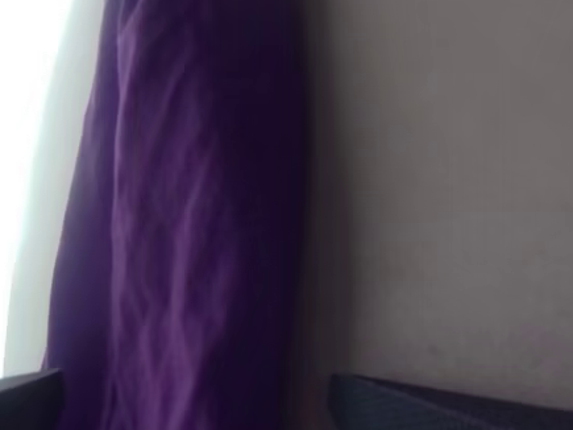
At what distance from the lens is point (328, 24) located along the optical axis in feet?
0.554

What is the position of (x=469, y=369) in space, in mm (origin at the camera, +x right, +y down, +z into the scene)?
(47, 36, 102)

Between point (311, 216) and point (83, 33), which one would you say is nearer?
point (311, 216)

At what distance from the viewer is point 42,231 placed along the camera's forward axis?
0.384 m

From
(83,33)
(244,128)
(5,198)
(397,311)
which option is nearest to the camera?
(397,311)

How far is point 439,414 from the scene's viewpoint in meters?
0.068

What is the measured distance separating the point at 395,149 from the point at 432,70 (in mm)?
28

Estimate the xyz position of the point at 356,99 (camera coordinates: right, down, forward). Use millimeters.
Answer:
(25, -39, 151)

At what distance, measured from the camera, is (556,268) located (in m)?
0.094

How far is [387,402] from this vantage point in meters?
0.084

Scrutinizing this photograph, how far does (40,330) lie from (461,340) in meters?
0.344

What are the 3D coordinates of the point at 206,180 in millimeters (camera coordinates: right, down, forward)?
(-24, -11, 136)

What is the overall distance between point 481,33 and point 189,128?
0.097 metres

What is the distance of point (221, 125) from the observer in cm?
14.0

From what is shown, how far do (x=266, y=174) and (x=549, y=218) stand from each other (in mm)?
85

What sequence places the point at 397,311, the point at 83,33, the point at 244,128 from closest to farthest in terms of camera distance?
the point at 397,311
the point at 244,128
the point at 83,33

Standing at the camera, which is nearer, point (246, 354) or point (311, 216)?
point (246, 354)

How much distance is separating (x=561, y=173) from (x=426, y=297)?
4.9 centimetres

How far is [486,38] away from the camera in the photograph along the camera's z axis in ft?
0.391

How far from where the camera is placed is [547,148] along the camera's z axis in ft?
0.333

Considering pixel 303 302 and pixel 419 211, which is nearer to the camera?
pixel 419 211

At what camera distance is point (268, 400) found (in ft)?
0.420

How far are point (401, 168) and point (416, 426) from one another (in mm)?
79
